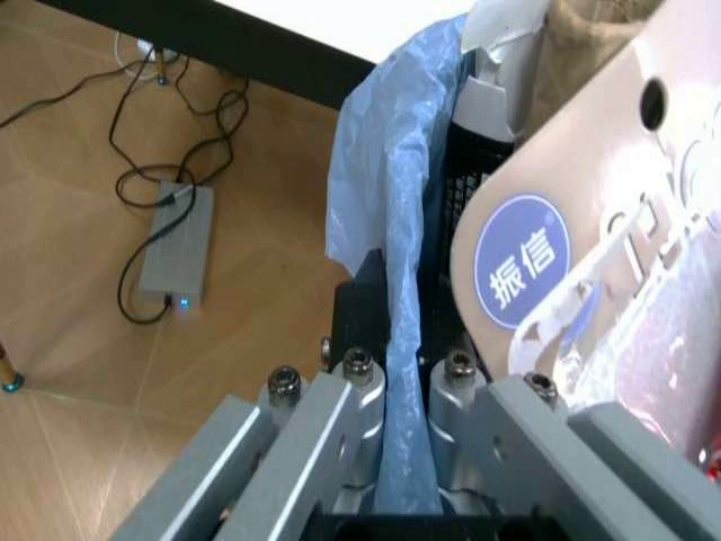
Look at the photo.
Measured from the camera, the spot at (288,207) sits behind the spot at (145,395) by 29.8 centimeters.
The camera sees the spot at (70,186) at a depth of 94.7 centimeters.
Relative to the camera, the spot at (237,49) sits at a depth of 21.8 centimeters.
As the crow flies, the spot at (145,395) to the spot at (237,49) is 78.1 centimeters.
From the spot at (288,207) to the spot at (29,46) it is 83.7 centimeters.
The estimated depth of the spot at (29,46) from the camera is 107.0 centimeters.
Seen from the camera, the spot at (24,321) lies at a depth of 80.2 centimeters.
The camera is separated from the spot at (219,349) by 89.6 centimeters.
